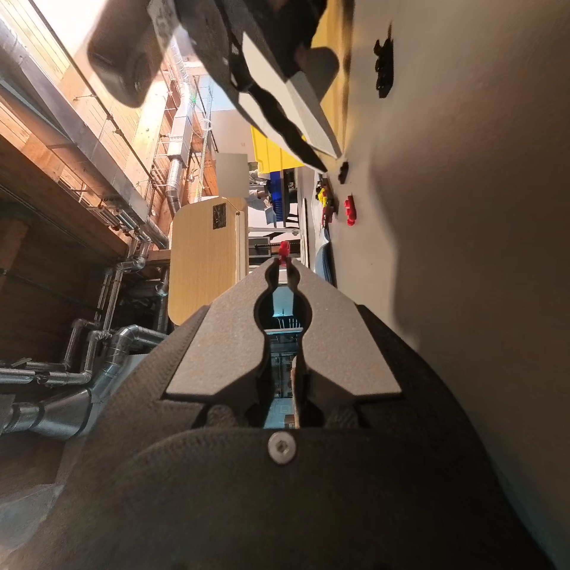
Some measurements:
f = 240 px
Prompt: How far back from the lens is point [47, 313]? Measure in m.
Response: Its depth is about 2.611 metres.

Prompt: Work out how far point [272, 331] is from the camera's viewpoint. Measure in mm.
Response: Approximately 4235 millimetres.

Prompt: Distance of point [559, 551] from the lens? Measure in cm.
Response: Looks like 4.8 centimetres.

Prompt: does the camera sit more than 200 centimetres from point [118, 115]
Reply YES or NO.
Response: YES.

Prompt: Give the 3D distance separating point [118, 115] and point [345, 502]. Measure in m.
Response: Around 5.576 metres.

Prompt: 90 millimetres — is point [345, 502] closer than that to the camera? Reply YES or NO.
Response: YES.

